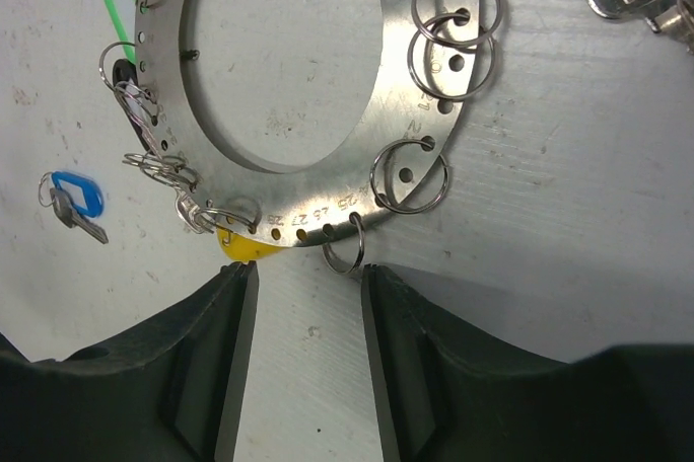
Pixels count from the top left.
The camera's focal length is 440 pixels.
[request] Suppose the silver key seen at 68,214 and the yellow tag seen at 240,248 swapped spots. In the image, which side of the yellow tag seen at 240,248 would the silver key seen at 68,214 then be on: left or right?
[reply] Right
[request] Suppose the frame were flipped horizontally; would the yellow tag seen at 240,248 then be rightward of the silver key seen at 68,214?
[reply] No
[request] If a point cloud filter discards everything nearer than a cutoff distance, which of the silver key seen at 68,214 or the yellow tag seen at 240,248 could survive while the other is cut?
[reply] The silver key
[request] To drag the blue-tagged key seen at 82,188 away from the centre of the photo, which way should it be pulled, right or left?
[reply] Left
